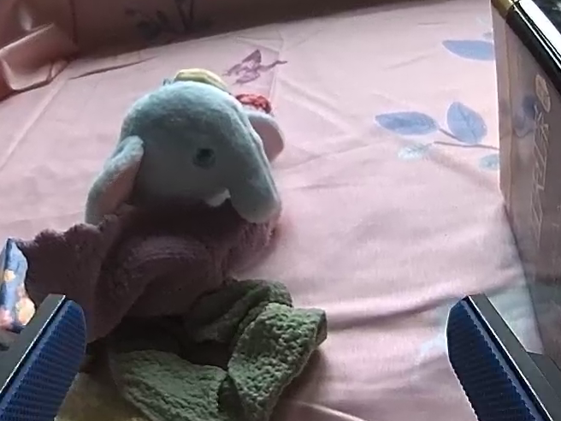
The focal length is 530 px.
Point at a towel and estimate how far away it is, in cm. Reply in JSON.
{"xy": [145, 260], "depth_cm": 21.6}
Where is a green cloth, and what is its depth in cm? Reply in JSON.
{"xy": [208, 372], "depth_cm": 20.8}
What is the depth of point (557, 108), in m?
0.14
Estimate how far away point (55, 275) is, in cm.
19.4
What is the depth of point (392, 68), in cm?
40.0
